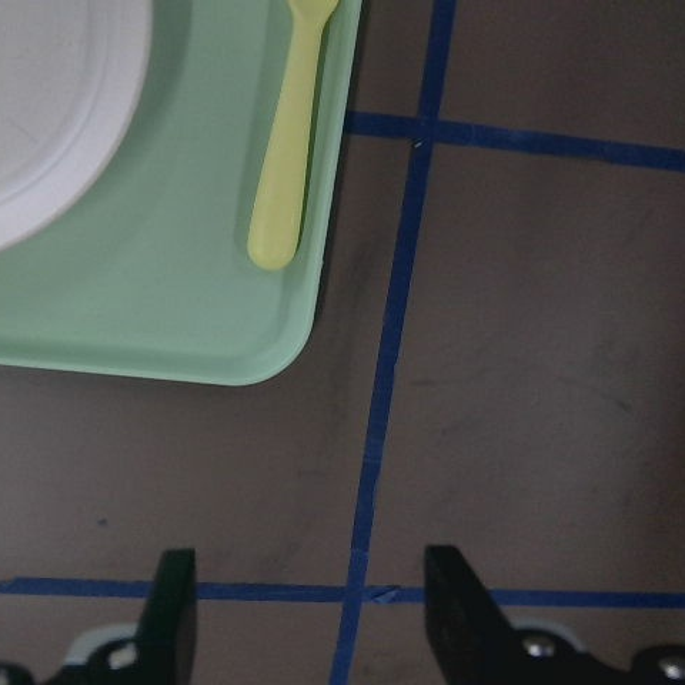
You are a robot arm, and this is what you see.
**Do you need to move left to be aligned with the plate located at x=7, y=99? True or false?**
true

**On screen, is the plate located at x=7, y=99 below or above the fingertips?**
above

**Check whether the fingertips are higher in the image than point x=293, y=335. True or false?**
false

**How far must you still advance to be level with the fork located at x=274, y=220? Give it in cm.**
roughly 13.8 cm

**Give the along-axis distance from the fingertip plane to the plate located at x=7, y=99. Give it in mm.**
roughly 123 mm

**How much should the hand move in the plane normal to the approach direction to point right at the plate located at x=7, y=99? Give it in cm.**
left 11.6 cm and up 14.6 cm

